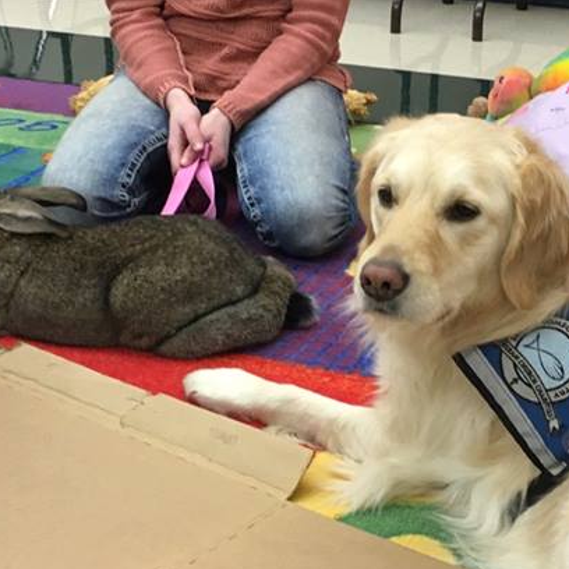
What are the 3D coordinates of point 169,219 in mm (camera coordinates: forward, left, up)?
(2631, 229, 131)

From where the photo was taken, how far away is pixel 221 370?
2.32 metres

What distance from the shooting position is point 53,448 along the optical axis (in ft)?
6.85

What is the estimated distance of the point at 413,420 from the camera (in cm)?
200

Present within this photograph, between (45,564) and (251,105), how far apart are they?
148 centimetres

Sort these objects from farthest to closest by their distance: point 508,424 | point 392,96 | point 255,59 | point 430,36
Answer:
1. point 430,36
2. point 392,96
3. point 255,59
4. point 508,424

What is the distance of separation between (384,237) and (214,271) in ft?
2.53

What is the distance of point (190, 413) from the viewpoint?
2200 millimetres

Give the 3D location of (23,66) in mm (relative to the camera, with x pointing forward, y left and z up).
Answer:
(4554, 902, 757)

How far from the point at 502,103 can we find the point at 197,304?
1629 mm

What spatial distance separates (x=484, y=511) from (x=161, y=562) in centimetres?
48

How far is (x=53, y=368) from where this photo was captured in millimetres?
2361

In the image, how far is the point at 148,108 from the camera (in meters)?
3.13

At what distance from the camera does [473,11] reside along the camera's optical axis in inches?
209

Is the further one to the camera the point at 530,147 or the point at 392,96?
the point at 392,96

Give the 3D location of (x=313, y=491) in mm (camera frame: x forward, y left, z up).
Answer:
(2088, -47, -328)

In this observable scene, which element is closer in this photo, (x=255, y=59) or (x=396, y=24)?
(x=255, y=59)

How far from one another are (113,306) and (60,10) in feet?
10.7

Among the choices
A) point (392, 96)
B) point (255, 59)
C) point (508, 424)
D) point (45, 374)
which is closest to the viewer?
point (508, 424)

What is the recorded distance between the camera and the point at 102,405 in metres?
2.25

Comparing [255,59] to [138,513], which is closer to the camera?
[138,513]

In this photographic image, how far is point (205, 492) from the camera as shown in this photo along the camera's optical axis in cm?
197

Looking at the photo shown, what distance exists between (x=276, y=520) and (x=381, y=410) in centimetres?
26
